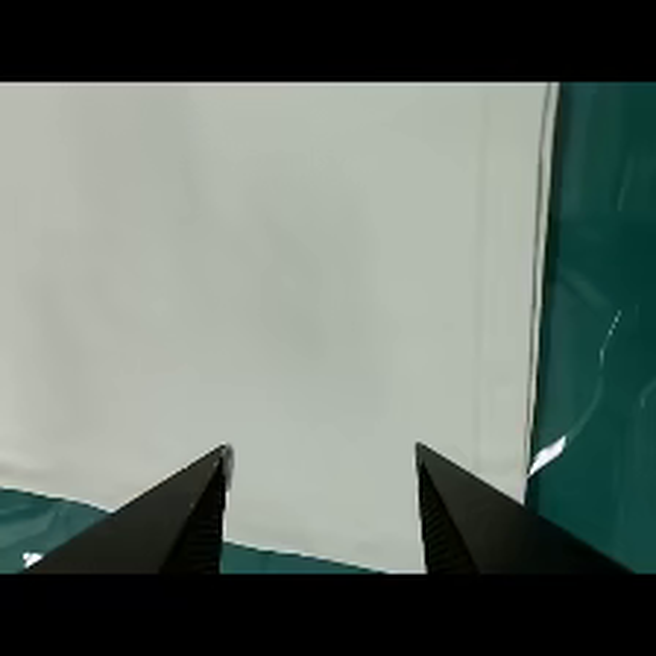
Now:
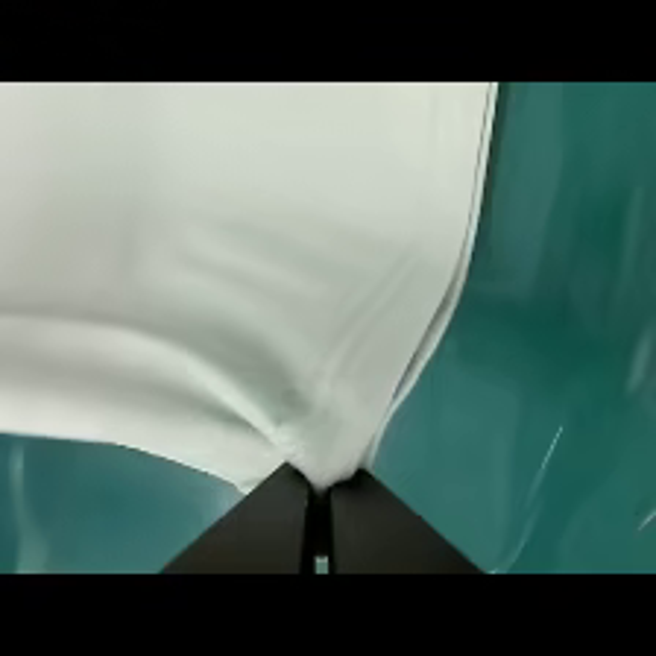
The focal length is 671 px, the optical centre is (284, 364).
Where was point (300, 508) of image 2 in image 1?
on the gripper
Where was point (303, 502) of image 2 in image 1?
on the gripper
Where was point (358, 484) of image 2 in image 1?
on the gripper
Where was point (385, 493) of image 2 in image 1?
on the gripper
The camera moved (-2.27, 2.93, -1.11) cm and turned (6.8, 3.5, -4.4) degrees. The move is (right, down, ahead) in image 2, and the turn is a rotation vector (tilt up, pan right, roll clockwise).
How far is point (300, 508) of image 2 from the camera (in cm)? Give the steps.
Same point in image 1: it moves with the camera, so can't triangulate
Estimated depth ≈ 12.9 cm
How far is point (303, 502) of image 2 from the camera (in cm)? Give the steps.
Same point in image 1: it moves with the camera, so can't triangulate
Estimated depth ≈ 13.2 cm
